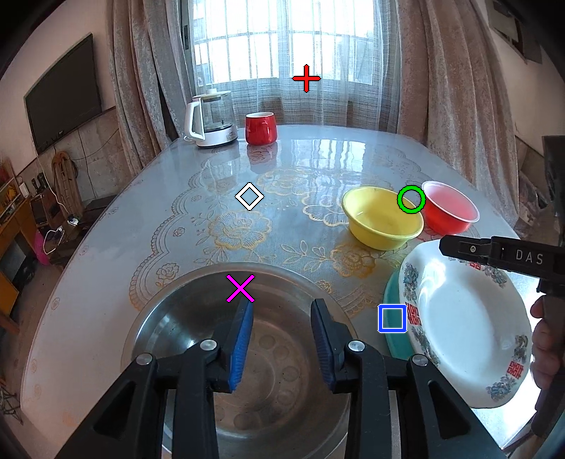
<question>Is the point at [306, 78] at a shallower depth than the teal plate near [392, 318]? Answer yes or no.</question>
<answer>No.</answer>
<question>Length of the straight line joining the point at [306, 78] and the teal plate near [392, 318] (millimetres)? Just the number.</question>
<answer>1063</answer>
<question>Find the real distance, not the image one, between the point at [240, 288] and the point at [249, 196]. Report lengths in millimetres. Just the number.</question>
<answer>219</answer>
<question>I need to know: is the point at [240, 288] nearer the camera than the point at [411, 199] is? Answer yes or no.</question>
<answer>Yes.</answer>
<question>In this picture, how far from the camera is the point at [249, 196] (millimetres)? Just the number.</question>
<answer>365</answer>
